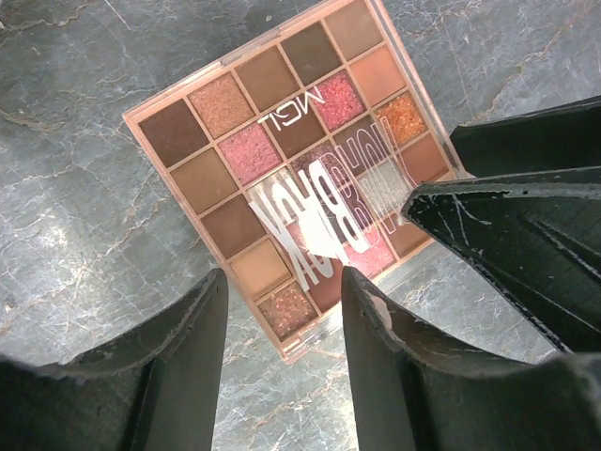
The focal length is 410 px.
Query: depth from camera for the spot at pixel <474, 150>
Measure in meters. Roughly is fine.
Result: 0.16 meters
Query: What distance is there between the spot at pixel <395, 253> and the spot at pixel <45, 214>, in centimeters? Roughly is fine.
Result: 16 centimeters
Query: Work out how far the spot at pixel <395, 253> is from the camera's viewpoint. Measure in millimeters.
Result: 167 millimeters
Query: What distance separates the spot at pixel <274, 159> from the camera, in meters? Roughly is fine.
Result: 0.15 meters
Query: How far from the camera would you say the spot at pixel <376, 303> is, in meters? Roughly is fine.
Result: 0.11 meters
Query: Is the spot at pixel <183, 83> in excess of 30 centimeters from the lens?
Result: nope
